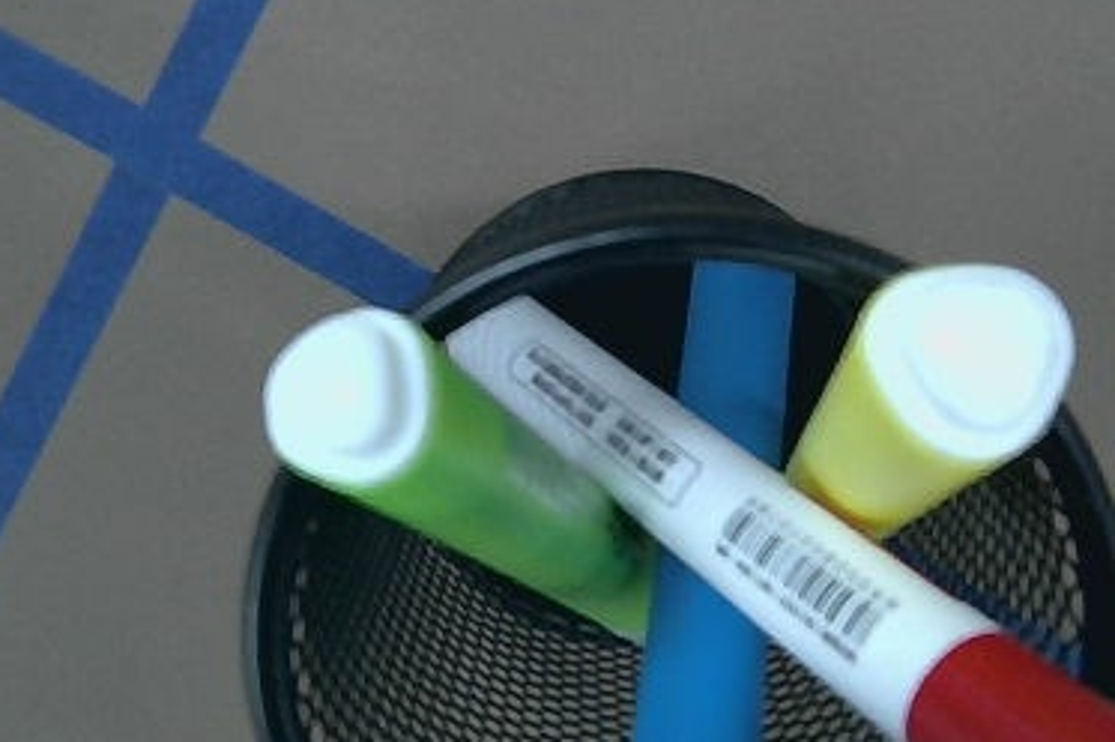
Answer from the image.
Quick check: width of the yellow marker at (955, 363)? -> 1.6 centimetres wide.
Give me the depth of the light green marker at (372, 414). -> Looks like 10.9 centimetres.
